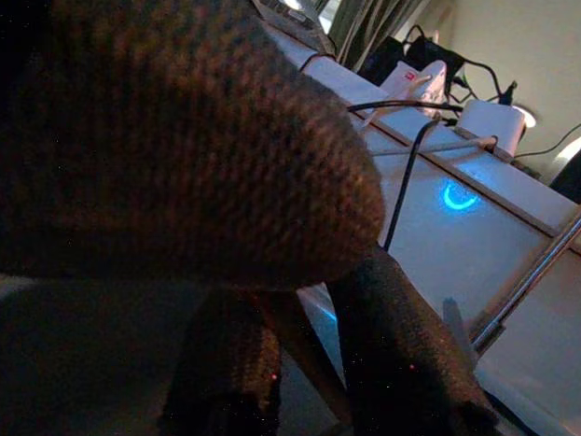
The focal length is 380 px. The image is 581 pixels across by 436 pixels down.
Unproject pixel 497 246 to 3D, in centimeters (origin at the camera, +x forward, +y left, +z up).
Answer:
(42.1, -23.3, -3.2)

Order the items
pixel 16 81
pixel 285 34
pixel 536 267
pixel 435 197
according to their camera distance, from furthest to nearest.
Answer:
1. pixel 285 34
2. pixel 435 197
3. pixel 536 267
4. pixel 16 81

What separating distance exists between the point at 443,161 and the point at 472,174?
3.4 centimetres

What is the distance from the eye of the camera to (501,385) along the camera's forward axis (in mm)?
420

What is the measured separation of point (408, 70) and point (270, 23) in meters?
0.204

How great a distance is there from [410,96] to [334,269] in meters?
0.466

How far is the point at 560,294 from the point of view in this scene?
405 mm

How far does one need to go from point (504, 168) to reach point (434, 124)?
3.61 inches

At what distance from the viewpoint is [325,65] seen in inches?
19.65

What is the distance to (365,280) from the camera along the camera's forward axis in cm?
7.1

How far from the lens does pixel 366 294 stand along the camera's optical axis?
2.72 inches

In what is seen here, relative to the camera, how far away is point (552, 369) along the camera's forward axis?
407 mm

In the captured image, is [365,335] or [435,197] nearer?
[365,335]

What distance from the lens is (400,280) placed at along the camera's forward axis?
72 millimetres

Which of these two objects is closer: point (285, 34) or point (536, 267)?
point (536, 267)

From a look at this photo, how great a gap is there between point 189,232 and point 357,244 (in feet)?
0.079

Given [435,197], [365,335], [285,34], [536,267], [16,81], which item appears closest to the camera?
[16,81]

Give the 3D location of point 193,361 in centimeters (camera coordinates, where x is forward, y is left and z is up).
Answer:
(6.3, 1.6, -2.4)

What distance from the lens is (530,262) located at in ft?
1.350

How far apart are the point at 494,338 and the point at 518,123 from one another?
22.7 centimetres

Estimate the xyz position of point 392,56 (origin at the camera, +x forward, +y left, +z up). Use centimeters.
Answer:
(54.6, -14.9, 23.7)

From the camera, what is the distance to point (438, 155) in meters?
0.438

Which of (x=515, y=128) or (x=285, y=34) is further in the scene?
(x=285, y=34)
